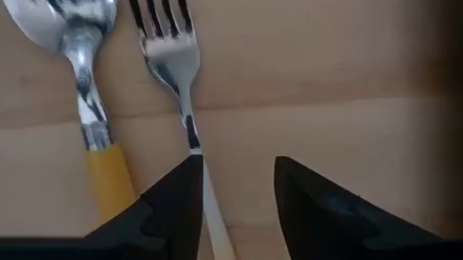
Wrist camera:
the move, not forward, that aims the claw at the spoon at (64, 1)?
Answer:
You'd go 64 mm to the left and 52 mm up.
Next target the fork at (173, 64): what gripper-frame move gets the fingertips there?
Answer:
25 mm to the left, 29 mm up and 33 mm forward in the hand's frame.
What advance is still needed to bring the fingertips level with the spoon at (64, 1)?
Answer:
Around 32 mm to go.
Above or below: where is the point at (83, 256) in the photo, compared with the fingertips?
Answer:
In the photo, the point at (83, 256) is below the fingertips.
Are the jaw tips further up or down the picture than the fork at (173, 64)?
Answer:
In the picture, the jaw tips appear further down.
